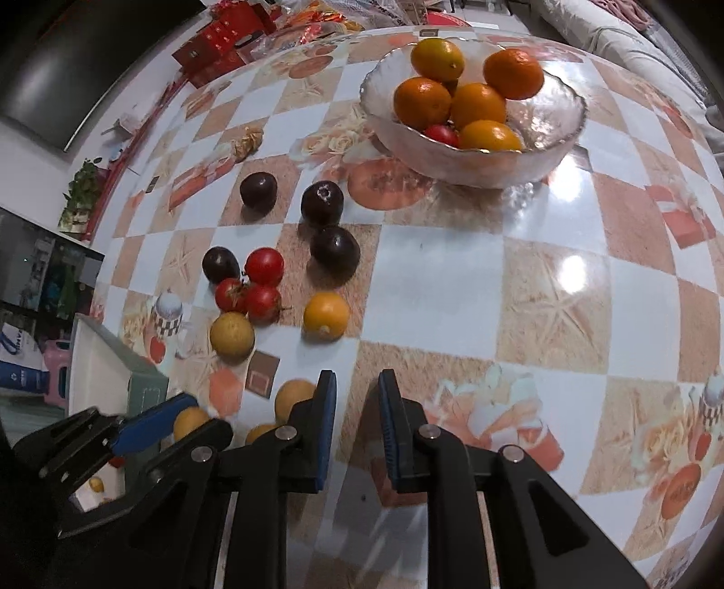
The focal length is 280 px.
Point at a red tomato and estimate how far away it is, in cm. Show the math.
Position in the image: (265, 263)
Endpoints: (261, 284), (268, 247)
Span in pixels = √((268 − 261)² + (284 − 247)²) = 38 px
Physical span ≈ 2.1 cm
Distance from the camera = focal length × physical span ÷ span in pixels = 280 × 2.1 ÷ 38 = 15.5 cm
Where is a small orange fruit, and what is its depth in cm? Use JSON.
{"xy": [421, 101], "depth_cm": 12.5}
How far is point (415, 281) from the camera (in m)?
0.137
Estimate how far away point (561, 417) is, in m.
0.099
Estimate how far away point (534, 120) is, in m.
0.120
